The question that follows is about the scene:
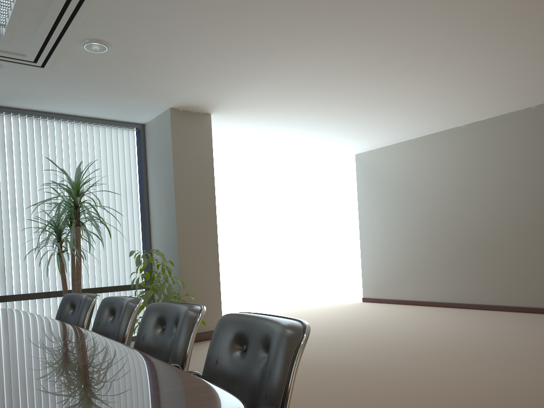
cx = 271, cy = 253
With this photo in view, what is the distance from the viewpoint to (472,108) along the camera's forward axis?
22.2ft

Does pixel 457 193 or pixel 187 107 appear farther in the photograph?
pixel 457 193

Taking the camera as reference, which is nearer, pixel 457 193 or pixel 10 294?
pixel 10 294

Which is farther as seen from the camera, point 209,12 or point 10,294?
point 10,294

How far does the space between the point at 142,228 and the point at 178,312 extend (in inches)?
178

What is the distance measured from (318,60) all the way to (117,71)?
205 centimetres

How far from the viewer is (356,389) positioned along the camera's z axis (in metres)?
3.70

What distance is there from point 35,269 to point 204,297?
7.02 ft

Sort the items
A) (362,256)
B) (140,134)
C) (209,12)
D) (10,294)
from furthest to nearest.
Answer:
(362,256), (140,134), (10,294), (209,12)

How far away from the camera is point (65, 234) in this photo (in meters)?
6.08

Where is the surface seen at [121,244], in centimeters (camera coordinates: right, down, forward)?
(-209, -14, 652)

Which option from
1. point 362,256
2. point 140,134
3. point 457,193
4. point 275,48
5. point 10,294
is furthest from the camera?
point 362,256

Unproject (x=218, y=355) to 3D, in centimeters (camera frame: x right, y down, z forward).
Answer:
(-22, 43, 197)

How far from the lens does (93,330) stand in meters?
3.37

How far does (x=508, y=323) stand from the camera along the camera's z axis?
6214 millimetres

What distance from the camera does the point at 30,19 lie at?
12.1 ft

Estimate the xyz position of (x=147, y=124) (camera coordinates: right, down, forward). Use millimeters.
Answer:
(-1753, -1826, 6593)

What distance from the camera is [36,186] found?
232 inches

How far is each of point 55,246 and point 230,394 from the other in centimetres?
510

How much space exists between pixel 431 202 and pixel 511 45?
3807 millimetres

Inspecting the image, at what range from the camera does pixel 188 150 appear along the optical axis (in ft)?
20.1

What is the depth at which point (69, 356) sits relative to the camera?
183 centimetres

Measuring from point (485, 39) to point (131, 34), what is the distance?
3.29 meters
